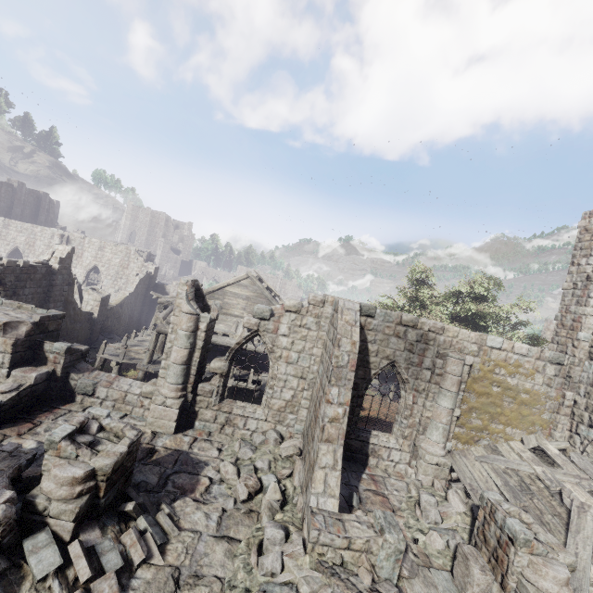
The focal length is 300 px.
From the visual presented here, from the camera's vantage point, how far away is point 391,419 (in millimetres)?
22281

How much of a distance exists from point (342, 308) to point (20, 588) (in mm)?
8790

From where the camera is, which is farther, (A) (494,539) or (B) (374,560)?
(A) (494,539)

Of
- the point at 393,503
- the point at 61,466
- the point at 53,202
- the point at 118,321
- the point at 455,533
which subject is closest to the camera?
the point at 61,466

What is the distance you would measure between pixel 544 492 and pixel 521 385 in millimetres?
3611

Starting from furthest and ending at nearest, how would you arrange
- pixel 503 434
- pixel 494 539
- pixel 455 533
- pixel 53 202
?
pixel 53 202 > pixel 503 434 > pixel 455 533 > pixel 494 539

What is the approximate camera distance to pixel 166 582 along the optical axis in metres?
5.70

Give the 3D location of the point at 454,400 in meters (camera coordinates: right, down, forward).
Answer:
(5.86, 3.86, 10.99)

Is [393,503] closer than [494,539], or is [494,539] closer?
[494,539]

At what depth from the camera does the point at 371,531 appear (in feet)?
22.1

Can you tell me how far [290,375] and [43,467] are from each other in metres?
7.23

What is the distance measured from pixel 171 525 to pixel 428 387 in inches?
367

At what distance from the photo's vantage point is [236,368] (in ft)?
62.0

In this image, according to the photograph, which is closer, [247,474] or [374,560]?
[374,560]

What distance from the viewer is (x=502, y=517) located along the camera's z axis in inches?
271

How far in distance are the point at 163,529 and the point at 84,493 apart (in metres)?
2.12

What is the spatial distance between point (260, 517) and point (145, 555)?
8.89 feet

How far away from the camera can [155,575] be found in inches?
227

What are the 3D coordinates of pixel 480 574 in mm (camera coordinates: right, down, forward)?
(4049, 6109, 6527)

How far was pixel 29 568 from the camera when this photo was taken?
4945mm

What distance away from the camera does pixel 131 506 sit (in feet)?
21.0

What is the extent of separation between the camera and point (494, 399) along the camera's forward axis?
38.0 feet

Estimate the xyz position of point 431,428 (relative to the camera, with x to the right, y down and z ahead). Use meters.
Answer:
(5.07, 4.97, 11.16)
